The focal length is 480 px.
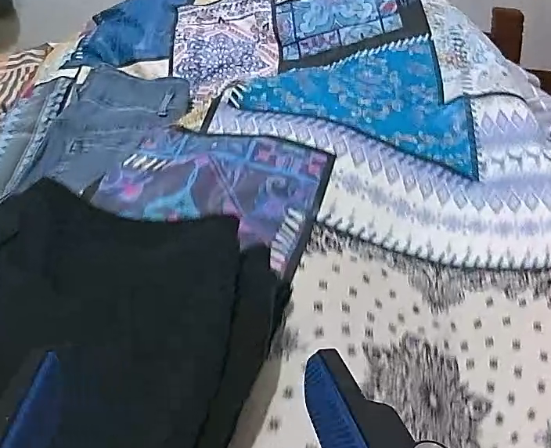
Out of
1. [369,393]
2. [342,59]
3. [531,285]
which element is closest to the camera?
[369,393]

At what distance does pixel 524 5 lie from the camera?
141.1cm

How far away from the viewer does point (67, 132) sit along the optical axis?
0.599 metres

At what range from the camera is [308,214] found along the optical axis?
39.2 cm

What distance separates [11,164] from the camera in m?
0.599

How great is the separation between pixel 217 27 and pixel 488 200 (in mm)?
520

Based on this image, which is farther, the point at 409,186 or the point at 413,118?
the point at 413,118

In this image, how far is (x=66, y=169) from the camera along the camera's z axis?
0.554m

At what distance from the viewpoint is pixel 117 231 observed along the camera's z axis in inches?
11.72

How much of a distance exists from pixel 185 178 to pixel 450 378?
0.844ft

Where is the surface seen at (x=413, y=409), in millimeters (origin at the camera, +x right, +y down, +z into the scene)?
(80, 100, 248)

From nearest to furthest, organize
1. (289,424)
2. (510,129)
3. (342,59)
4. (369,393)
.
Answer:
(289,424) < (369,393) < (510,129) < (342,59)

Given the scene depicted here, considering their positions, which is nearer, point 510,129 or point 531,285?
point 531,285

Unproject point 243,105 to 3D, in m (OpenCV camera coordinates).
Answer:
(-0.029, -0.117, 0.470)

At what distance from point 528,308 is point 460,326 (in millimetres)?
56

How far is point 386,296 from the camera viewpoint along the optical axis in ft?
1.099

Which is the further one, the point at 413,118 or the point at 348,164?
the point at 413,118

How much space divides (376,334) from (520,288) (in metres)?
0.135

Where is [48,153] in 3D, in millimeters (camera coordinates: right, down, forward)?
(-293, -94, 577)

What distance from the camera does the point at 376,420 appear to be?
0.302 ft

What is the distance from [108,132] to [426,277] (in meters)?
0.437

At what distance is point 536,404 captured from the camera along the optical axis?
267 millimetres

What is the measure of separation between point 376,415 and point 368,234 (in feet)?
1.003
